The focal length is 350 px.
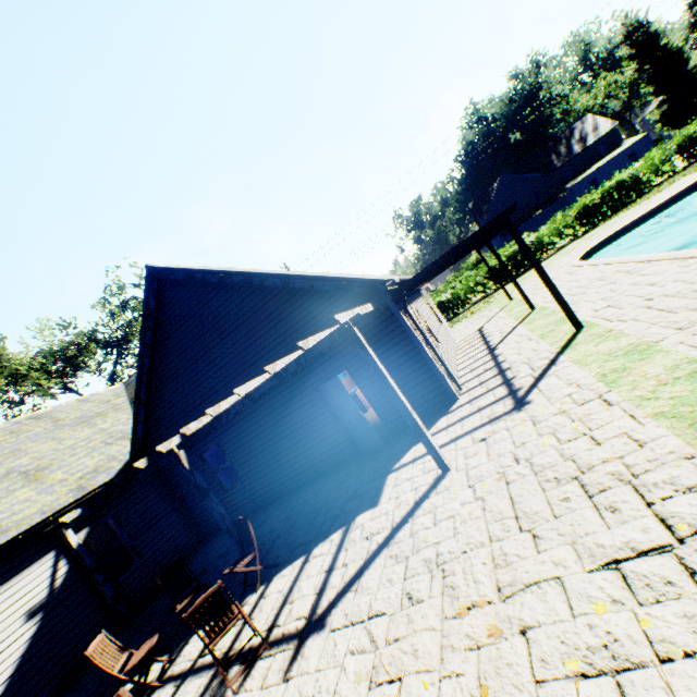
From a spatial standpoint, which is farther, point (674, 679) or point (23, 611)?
point (23, 611)

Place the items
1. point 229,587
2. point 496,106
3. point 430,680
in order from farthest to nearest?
point 496,106
point 229,587
point 430,680

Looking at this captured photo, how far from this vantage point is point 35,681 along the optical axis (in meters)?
7.45

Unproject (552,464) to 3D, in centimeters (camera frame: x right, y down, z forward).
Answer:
(255, 145, 436)

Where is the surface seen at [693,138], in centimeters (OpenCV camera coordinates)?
(2028, -1233, 2050)

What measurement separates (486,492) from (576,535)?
1455mm

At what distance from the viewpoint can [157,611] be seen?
849 centimetres

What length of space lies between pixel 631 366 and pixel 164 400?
1206cm

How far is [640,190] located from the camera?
2152 centimetres

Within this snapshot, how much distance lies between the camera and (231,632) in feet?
18.1

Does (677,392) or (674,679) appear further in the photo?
(677,392)

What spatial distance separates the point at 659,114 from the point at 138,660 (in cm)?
6298

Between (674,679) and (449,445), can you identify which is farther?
(449,445)

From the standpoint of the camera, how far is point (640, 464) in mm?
3531

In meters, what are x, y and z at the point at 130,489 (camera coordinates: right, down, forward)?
(-6.93, 4.48, 11.06)

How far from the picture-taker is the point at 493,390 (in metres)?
7.82

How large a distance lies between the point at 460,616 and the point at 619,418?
3059mm

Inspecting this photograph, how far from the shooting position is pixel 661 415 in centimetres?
397

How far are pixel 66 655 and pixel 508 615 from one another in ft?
34.4

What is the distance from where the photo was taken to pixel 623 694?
6.89 feet

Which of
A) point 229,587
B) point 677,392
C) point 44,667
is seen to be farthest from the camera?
point 44,667

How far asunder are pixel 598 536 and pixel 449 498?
7.20 ft

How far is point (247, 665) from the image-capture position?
4.43 m
